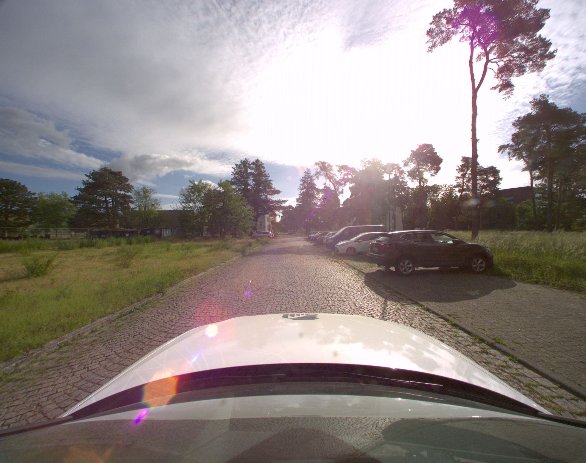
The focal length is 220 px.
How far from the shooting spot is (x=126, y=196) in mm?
60105

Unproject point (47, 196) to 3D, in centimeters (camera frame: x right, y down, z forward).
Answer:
(-6804, -899, 5979)

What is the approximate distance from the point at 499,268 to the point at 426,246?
2545 mm

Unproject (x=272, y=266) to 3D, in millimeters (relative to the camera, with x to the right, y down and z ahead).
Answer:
(-1060, 1546, 9463)

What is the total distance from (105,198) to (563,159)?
3699 inches

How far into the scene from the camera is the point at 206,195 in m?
39.3

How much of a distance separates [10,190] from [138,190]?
36.2 metres

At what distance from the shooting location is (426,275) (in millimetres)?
7524

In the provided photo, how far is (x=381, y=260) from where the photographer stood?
25.7ft

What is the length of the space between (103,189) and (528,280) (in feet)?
263

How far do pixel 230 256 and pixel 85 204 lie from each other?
62306 millimetres

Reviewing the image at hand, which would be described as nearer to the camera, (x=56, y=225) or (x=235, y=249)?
(x=235, y=249)

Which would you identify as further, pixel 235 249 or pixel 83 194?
pixel 83 194

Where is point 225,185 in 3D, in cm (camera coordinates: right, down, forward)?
(-1194, -727, 3656)

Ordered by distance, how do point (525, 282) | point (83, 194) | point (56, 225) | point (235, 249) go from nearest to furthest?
point (525, 282)
point (235, 249)
point (83, 194)
point (56, 225)

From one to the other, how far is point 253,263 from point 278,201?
5021cm

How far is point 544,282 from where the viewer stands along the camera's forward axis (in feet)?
20.0

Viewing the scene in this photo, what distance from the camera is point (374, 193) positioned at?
4162 centimetres

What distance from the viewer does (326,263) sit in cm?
1027

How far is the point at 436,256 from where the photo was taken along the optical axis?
25.2 feet

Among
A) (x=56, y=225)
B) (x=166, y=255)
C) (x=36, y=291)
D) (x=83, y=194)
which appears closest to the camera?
(x=36, y=291)

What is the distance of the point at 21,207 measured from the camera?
195 feet

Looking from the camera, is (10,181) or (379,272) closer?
(379,272)
